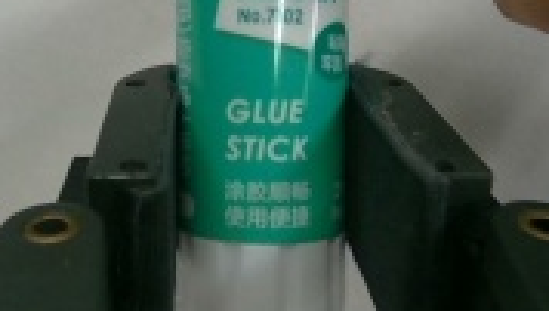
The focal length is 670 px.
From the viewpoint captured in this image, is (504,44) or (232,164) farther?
(504,44)

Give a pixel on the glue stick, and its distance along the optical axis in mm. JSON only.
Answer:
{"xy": [260, 152], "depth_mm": 82}

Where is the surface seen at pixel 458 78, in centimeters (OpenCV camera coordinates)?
(6.1, -2.7, 23.2)

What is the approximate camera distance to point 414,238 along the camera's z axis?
7.4 cm

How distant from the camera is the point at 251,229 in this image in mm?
83

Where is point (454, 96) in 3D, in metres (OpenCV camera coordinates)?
(0.059, -0.020, 0.227)

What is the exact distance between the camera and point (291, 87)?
0.080m

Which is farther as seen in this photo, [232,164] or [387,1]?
[387,1]

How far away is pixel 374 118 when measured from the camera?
0.082m

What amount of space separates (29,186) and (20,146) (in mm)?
12

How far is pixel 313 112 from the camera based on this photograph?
82mm

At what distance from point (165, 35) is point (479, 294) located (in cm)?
15.4

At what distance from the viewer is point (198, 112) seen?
84 mm

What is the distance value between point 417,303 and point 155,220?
3.0 cm

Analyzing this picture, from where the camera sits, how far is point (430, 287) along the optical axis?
7.5cm

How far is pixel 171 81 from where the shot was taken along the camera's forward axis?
93mm
